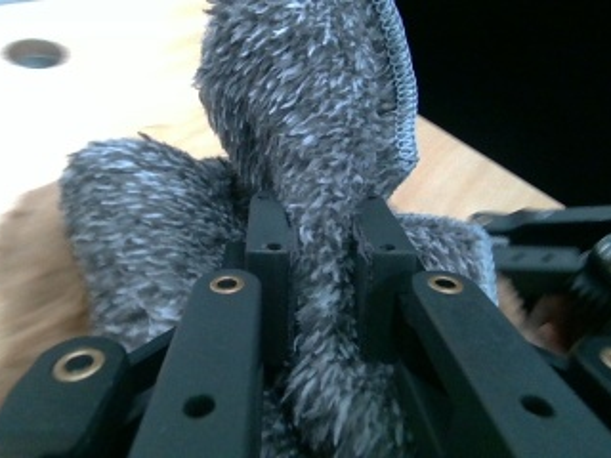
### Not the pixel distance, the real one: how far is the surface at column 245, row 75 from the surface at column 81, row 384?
~8.1 cm

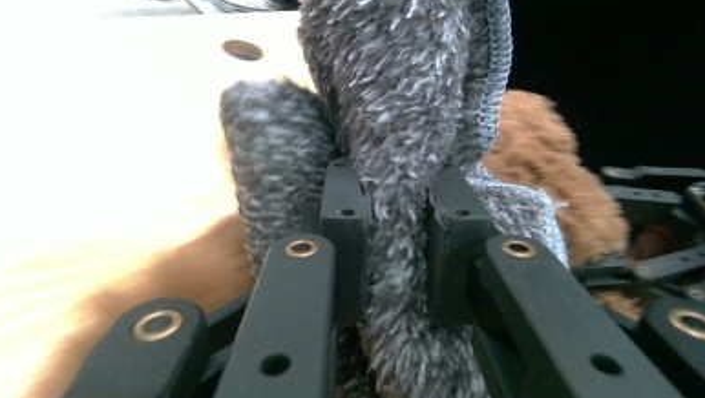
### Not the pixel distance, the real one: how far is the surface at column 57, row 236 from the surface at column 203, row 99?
~17.2 cm

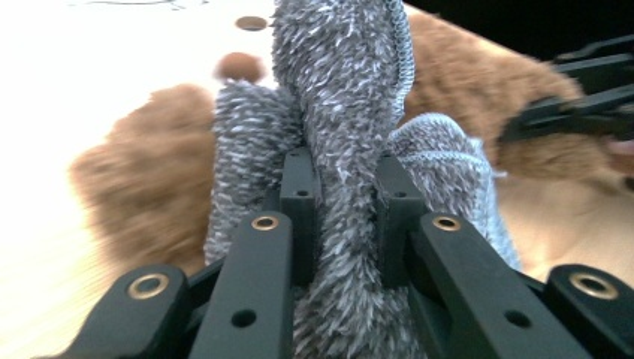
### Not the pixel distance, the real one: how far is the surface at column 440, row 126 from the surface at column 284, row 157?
~6.1 cm

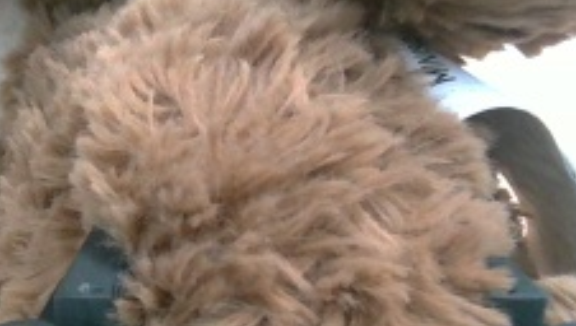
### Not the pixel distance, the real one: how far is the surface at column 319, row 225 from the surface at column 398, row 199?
~1.2 cm

